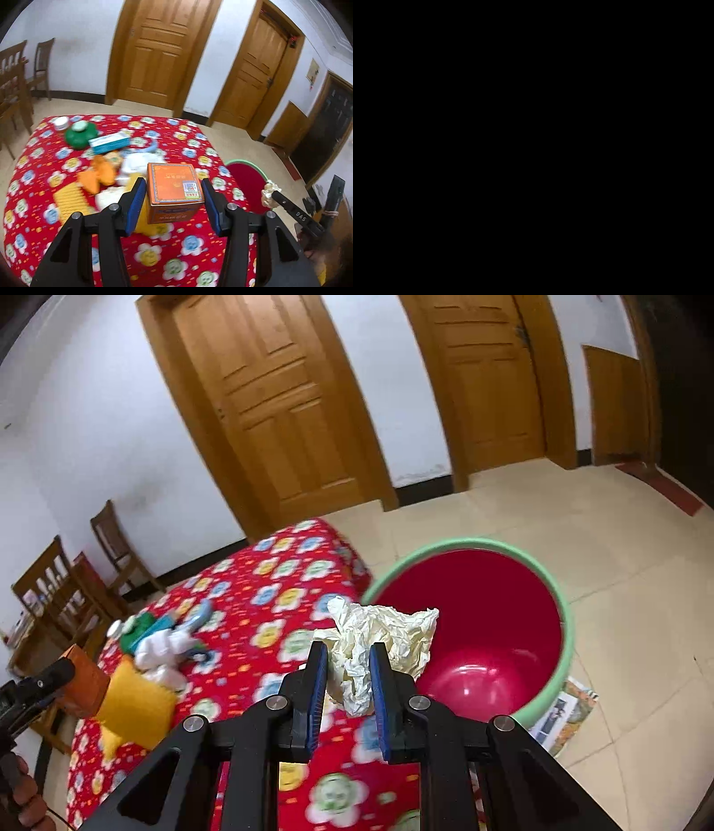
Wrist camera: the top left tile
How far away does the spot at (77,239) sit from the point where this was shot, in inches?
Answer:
Approx. 1.7 in.
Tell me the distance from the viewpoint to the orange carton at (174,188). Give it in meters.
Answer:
Approx. 0.107 m.
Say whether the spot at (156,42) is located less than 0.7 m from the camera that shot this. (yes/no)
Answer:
No.
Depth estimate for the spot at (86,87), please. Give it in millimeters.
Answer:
Approx. 1320 mm.
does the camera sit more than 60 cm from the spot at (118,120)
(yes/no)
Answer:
No.
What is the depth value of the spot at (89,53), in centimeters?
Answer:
Approx. 104.3 cm.
